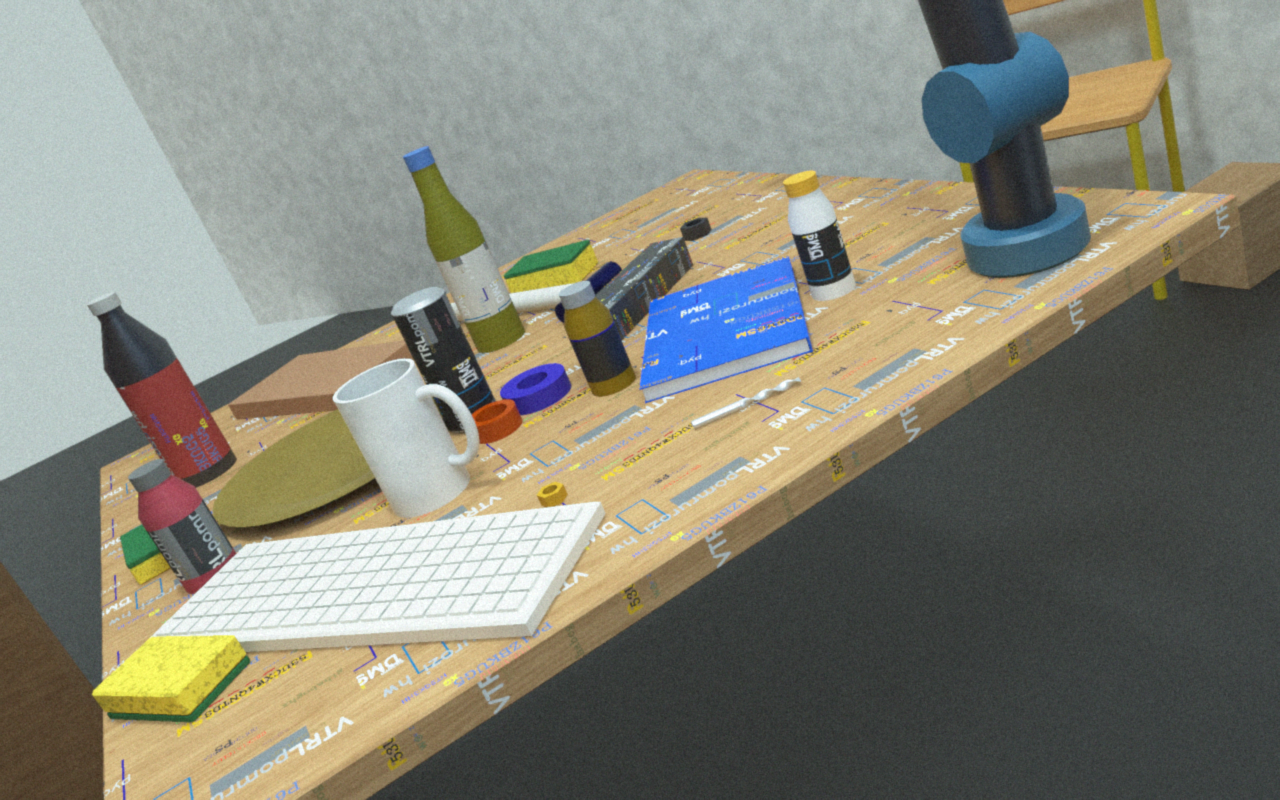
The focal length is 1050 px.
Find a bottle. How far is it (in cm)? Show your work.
Position in the image: (595, 341)
Edges: (572, 284), (617, 392)
Apparent size = √((617 − 572)² + (392 − 284)²) = 117 px
True size ≈ 10.6 cm
Depth = focal length × true size / apparent size = 1050 × 10.6 / 117 = 95.1 cm
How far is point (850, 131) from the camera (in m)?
3.40
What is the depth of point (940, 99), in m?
0.84
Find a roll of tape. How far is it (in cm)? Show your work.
Position in the image: (537, 388)
Edges: (512, 399), (567, 376)
Apparent size = √((567 − 512)² + (399 − 376)²) = 60 px
True size ≈ 5.6 cm
Depth = focal length × true size / apparent size = 1050 × 5.6 / 60 = 98.0 cm
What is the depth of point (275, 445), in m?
1.12
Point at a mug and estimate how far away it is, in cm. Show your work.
Position in the image: (407, 436)
Edges: (379, 365), (451, 499)
Apparent size = √((451 − 379)² + (499 − 365)²) = 152 px
True size ≈ 13.1 cm
Depth = focal length × true size / apparent size = 1050 × 13.1 / 152 = 90.5 cm
